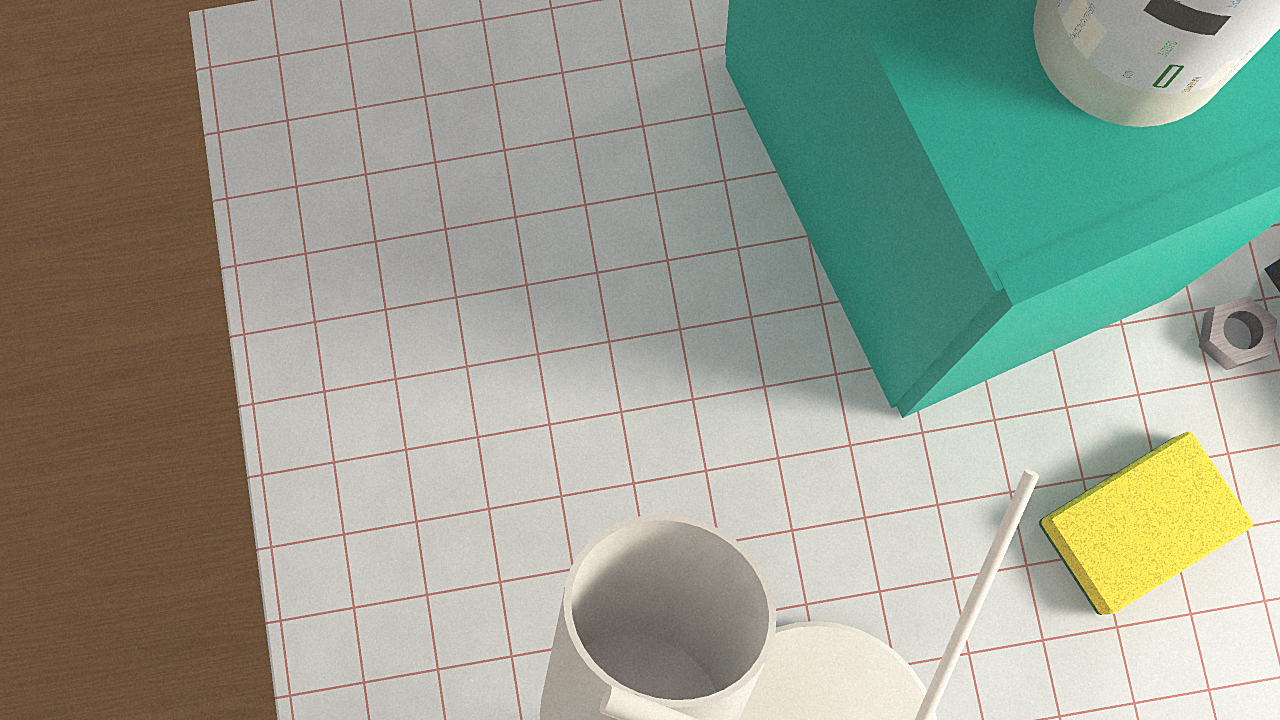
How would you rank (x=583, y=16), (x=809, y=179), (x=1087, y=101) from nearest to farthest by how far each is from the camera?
1. (x=1087, y=101)
2. (x=809, y=179)
3. (x=583, y=16)

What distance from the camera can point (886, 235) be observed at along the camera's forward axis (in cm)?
78.2

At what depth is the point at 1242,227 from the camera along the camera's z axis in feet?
2.441

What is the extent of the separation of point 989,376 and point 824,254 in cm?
12.7

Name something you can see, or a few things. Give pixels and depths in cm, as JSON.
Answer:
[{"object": "nut", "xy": [1256, 326], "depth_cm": 95.0}]

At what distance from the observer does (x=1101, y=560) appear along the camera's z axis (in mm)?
910

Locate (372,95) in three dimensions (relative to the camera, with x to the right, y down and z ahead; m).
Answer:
(-0.176, -0.174, 1.005)

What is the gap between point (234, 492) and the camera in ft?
6.195

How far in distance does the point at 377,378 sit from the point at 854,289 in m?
0.306

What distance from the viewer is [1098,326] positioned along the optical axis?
0.938 metres

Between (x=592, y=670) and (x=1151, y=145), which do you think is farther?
(x=1151, y=145)

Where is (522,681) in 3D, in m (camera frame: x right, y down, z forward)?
(-0.072, 0.197, 0.933)

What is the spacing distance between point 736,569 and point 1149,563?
15.32 inches

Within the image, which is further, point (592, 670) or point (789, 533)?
point (789, 533)

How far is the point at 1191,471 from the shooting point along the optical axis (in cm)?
91.9

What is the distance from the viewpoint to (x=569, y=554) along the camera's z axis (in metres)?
0.946

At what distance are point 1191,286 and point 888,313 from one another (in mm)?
241

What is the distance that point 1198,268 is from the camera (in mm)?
855
